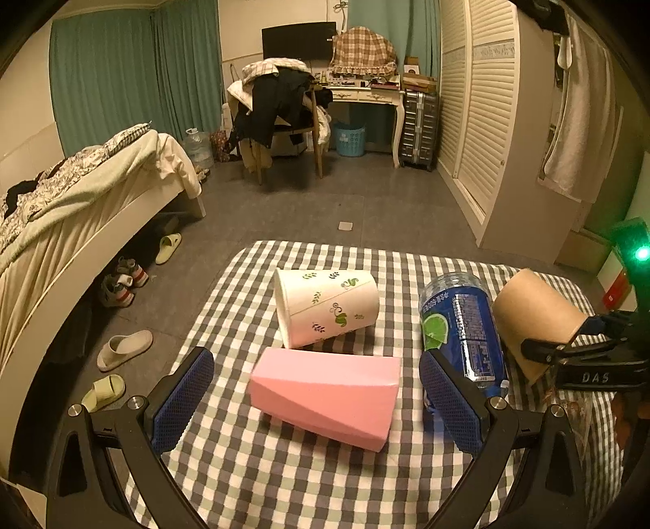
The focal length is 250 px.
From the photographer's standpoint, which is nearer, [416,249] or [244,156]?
[416,249]

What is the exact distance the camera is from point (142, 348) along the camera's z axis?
29.52 inches

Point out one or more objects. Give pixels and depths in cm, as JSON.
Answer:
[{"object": "white leaf-print cup", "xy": [329, 305], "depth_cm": 18.9}, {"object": "pink faceted cup", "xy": [325, 398], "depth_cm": 13.5}]

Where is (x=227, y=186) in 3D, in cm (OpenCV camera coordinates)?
(-69.3, -72.5, 178.7)

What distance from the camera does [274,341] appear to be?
0.738 feet

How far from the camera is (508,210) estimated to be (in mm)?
914

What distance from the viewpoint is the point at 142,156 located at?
80.7 centimetres

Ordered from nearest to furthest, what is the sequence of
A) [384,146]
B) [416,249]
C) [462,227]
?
[416,249]
[462,227]
[384,146]

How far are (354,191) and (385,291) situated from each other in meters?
1.47

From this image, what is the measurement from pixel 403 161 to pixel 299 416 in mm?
2289

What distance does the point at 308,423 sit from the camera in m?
0.14

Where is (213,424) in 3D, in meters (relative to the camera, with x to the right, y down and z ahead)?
(-0.082, 0.118, 0.166)

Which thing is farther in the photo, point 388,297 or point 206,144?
point 206,144

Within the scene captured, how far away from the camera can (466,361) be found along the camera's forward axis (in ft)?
0.45

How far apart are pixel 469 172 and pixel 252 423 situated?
70.12 inches

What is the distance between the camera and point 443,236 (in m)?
1.21

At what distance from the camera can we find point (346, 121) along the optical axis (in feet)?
7.00

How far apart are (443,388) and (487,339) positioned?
0.10 meters
